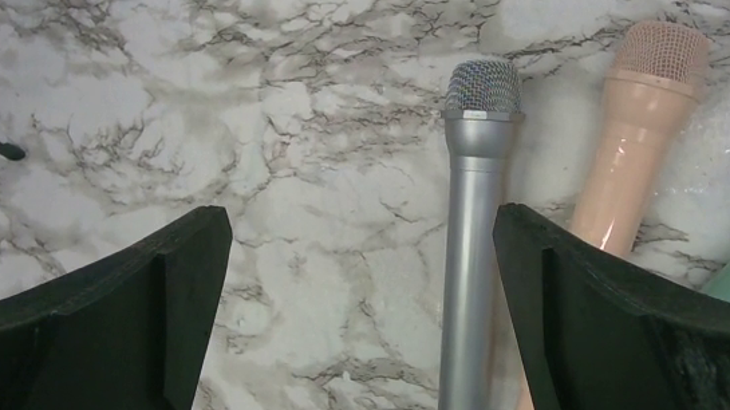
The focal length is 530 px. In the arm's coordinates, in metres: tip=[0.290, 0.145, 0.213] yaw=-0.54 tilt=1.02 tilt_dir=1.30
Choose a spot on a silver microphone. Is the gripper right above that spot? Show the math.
Silver microphone: at (481, 114)
Spot straight below the gripper: (486, 206)
Offset right in the picture ≈ 0.002 m
Offset up in the picture ≈ 0.051 m
Picture right, in the arm's axes = (cos(yaw), sin(yaw)) = (cos(-0.54), sin(-0.54)) = (0.858, -0.514)
Picture up, in the arm's axes = (-sin(yaw), cos(yaw)) = (0.514, 0.858)
Move = offset right · picture right + offset up · picture up = 0.002 · (0.858, -0.514) + 0.051 · (0.514, 0.858) = (0.028, 0.043) m
Goal = tip + move = (0.290, 0.145) + (0.028, 0.043) = (0.318, 0.188) m
Distance to move = √(0.028² + 0.043²) = 0.051 m
Lined up (within 0.02 m)? 0.051 ≥ 0.02, so no
